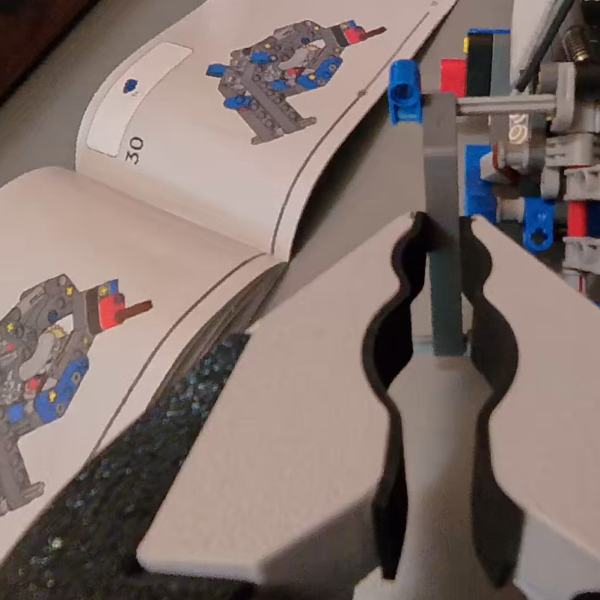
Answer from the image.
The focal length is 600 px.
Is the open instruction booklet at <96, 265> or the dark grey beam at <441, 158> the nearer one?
the dark grey beam
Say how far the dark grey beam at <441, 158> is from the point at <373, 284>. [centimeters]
4.2 cm
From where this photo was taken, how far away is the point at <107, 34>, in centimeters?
29.7 cm
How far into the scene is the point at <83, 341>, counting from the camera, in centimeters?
19.8 cm
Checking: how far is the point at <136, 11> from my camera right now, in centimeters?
29.9 cm
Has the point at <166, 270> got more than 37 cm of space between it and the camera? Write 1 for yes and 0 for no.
0
